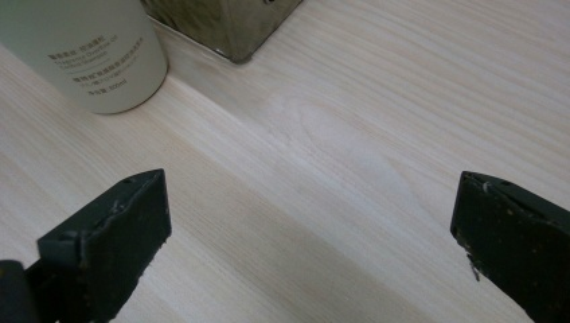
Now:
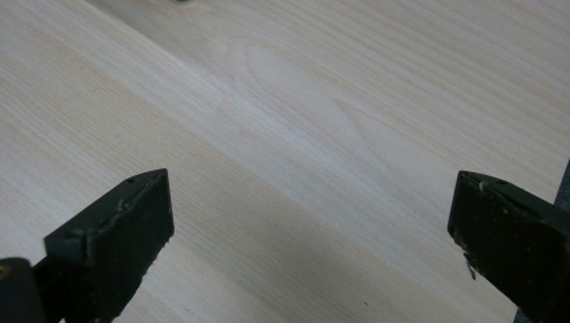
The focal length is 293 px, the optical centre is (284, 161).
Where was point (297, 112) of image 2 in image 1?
[350, 169]
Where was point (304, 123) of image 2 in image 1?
[357, 180]
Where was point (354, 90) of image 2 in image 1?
[405, 147]
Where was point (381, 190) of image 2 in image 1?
[436, 250]
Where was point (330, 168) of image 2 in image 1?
[384, 227]
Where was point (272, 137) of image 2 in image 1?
[326, 195]
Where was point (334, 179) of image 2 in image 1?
[388, 238]
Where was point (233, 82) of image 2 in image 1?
[288, 141]
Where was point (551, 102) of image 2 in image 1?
out of view
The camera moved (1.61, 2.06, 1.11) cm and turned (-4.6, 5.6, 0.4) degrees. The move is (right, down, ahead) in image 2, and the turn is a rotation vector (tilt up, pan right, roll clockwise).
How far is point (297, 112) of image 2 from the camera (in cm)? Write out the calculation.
In image 1: (350, 169)
Lens distortion: small
Without the rotation = (350, 169) rotated by (4.6, -5.6, -0.4) degrees = (320, 145)
Parallax in y = 145 - 112 = 33 px
Pixels from centre = 145 - 161 = -16 px
Depth = (focal length * move down - pixels from centre * move ahead) / parallax = (293 * 2.06 - (-16) * 1.11) / 33 = (603.58 - (-17.76)) / 33 = 621.34 / 33 = 18.8 cm
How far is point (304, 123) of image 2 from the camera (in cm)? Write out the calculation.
In image 1: (357, 180)
Lens distortion: small
Without the rotation = (357, 180) rotated by (4.6, -5.6, -0.4) degrees = (327, 156)
Parallax in y = 156 - 123 = 33 px
Pixels from centre = 156 - 161 = -5 px
Depth = (focal length * move down - pixels from centre * move ahead) / parallax = (293 * 2.06 - (-5) * 1.11) / 33 = (603.58 - (-5.55)) / 33 = 609.13 / 33 = 18.5 cm
